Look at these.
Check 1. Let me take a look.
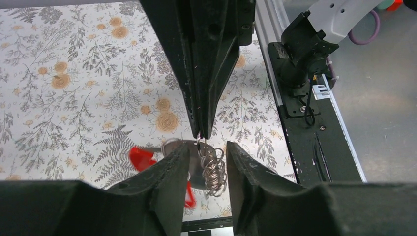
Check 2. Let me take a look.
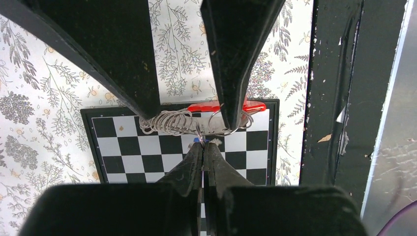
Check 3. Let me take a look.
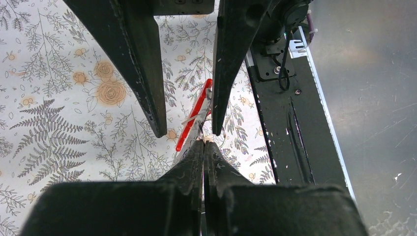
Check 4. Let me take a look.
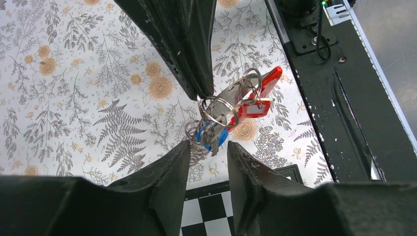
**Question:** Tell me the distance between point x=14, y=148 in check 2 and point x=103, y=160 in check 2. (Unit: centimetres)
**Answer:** 17.9 centimeters

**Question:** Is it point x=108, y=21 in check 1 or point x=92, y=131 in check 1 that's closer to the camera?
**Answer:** point x=92, y=131 in check 1

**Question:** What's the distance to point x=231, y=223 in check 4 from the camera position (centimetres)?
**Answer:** 31.3 centimeters

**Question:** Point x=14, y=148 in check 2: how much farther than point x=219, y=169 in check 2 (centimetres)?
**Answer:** 29.9 centimeters

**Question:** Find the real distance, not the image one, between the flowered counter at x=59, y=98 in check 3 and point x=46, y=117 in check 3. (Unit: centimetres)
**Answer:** 3.3 centimeters

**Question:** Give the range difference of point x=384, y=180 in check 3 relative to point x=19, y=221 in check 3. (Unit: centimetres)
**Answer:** 8.6 centimeters

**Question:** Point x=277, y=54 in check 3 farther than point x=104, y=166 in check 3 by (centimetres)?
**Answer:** 6.8 centimeters

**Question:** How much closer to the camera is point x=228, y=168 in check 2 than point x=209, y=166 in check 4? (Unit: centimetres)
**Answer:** 26.3 centimeters

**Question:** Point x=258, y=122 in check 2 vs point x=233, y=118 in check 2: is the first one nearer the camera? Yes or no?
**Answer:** no

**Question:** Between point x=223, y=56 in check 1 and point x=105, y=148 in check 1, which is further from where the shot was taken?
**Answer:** point x=105, y=148 in check 1

